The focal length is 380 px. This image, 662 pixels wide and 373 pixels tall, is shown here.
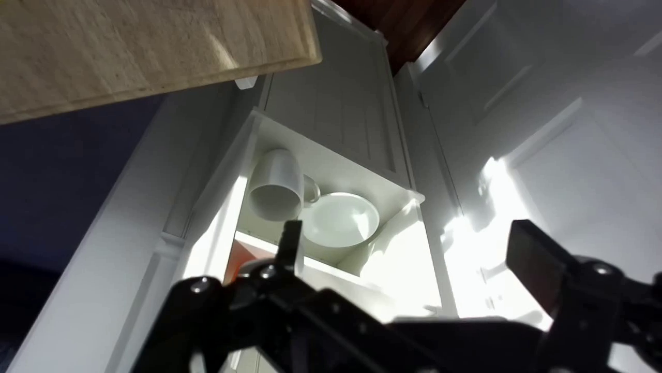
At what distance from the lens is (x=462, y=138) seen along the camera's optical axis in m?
1.030

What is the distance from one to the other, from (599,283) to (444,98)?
115.9 centimetres

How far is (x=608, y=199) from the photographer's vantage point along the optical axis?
64.1 cm

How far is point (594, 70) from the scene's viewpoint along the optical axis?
75.6cm

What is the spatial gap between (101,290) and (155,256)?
111mm

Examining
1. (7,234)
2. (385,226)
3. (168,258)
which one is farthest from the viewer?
(7,234)

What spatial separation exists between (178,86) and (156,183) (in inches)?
14.97

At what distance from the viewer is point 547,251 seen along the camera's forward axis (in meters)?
0.130

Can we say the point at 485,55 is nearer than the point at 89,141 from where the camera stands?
Yes

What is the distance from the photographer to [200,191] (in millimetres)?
886

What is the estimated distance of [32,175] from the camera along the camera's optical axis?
4.451ft

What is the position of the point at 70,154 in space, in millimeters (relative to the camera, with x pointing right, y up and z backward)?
(-983, 130, -1418)

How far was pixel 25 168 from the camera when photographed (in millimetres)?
1366

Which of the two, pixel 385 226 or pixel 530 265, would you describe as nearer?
pixel 530 265

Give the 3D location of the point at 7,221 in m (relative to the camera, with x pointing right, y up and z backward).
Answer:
(-1.078, -0.107, -1.254)

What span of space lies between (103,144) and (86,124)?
114 mm

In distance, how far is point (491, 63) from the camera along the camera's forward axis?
3.452ft

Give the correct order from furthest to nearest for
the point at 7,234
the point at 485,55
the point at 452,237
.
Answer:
the point at 7,234 → the point at 485,55 → the point at 452,237

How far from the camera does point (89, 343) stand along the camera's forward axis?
1.920 ft

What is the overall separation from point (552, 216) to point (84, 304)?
833mm

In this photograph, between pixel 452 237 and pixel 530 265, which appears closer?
pixel 530 265

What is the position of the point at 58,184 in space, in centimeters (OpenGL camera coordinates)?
(-98.2, 1.6, -135.2)

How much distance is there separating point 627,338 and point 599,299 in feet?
0.119
